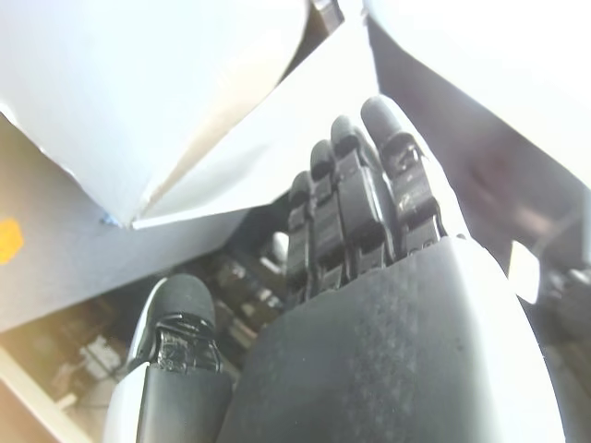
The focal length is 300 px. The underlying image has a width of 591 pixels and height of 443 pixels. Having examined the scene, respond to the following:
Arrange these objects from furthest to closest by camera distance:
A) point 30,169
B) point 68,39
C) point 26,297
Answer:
point 26,297, point 30,169, point 68,39

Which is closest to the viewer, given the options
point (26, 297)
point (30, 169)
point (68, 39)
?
point (68, 39)

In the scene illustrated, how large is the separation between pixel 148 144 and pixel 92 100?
3.7 centimetres

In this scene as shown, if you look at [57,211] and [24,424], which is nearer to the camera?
[57,211]

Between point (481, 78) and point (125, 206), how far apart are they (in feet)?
1.37

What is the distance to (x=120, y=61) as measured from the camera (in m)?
0.13

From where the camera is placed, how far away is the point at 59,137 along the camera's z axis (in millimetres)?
148

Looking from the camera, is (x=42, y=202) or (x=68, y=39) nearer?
(x=68, y=39)

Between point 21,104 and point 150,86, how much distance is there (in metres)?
0.08

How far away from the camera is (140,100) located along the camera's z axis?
13.2 cm

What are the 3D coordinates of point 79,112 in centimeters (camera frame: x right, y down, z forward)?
(-11.2, -5.9, 14.2)

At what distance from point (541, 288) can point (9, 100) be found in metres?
0.53

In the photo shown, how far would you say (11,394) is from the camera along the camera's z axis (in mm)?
501

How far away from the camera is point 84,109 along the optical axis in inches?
5.55

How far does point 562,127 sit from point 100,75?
450mm

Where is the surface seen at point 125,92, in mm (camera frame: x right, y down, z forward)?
(-85, -63, 134)

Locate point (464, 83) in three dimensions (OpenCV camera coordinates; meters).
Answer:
(0.194, -0.198, 0.394)

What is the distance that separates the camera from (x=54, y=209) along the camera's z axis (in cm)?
31.6

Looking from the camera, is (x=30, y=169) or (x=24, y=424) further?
(x=24, y=424)

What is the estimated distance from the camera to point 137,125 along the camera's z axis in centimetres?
13.5

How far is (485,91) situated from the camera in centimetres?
38.6

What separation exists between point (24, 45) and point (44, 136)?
0.05 meters

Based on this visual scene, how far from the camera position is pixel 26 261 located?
1.094ft
